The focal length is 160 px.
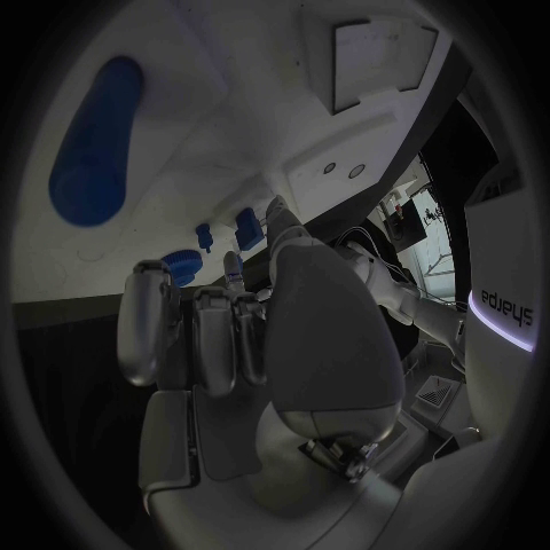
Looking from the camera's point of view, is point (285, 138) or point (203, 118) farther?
point (285, 138)

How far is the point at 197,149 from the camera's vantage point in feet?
0.22

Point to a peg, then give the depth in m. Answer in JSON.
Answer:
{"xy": [204, 237], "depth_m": 0.136}

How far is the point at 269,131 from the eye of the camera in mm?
78

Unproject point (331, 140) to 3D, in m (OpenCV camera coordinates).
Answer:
(0.049, -0.087, 0.101)

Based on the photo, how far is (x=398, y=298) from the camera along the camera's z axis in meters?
0.40

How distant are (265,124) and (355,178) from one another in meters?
0.15

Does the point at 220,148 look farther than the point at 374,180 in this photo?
No

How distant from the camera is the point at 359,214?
41.2 centimetres

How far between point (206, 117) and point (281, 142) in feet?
0.17

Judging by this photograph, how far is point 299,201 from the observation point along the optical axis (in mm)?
168

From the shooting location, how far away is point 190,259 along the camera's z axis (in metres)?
0.16

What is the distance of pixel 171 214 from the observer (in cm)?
10.1

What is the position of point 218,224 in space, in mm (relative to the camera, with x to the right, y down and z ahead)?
(-53, -41, 148)

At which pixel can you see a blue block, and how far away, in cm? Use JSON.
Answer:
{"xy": [248, 227], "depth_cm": 13.0}

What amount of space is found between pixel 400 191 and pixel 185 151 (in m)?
1.72

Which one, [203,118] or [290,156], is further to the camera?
[290,156]

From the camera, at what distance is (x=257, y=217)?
155mm
